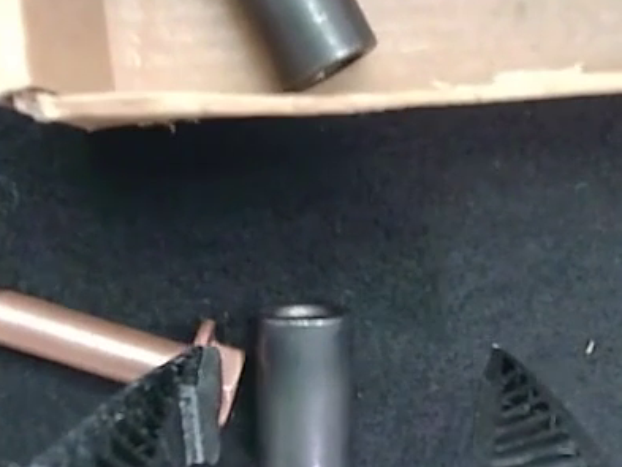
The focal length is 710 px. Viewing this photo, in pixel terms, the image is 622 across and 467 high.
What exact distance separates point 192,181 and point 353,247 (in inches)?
1.24

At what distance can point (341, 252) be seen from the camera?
0.427ft

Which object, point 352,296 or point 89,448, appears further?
point 352,296

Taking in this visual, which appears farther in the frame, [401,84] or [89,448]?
[401,84]

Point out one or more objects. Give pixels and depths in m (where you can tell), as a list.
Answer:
- box wall [398, 89]
- dark sleeve [303, 426]: 0.127 m
- copper bolt [26, 330]: 0.125 m

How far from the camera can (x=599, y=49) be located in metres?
0.128

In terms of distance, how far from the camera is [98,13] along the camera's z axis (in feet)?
0.391

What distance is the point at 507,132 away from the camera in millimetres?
130

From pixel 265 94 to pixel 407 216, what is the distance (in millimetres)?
34

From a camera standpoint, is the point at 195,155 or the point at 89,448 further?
the point at 195,155

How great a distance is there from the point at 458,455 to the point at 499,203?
4.9cm

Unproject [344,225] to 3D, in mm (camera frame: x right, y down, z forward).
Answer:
(6, -1, 130)

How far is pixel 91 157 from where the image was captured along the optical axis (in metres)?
0.126

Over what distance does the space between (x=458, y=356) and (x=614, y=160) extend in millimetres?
45

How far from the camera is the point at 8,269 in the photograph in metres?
0.128

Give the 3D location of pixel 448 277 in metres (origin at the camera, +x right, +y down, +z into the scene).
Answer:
(0.025, 0.008, 0.132)

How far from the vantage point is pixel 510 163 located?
5.13 inches

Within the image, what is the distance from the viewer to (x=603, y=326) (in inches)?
5.35
